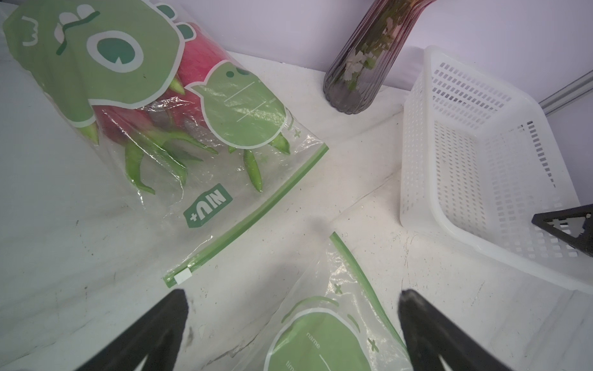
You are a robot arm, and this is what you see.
Input: what is distance of the surface at (414,220) to the camera
Output: Roughly 12.7 in
Input: what is distance of the surface at (340,98) to the camera
Output: Roughly 15.5 in
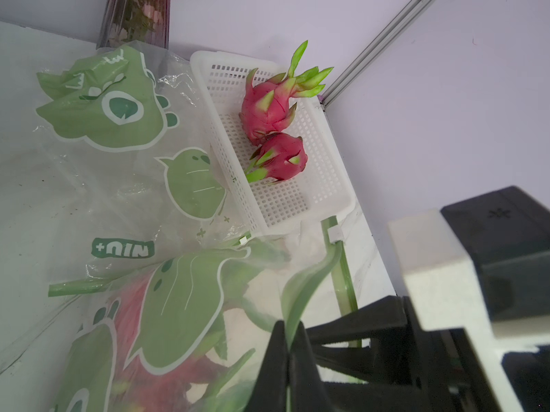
Input: what is distance of the surface at (445,185) to the camera
Output: Roughly 22.6 in
Input: what is distance of the surface at (262,73) to the camera
Output: Roughly 19.5 in
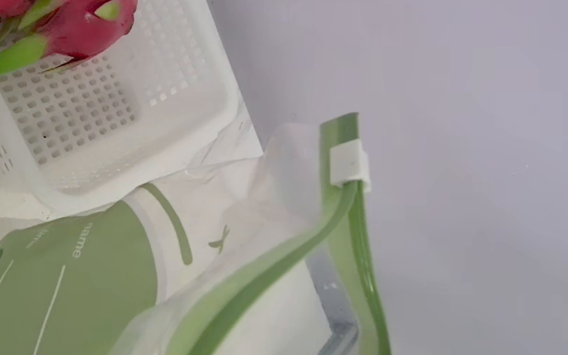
Input: what is distance of the surface at (469,170) to the camera
Output: Roughly 26.1 in
Input: what is distance of the surface at (412,253) to the camera
Output: Roughly 28.4 in
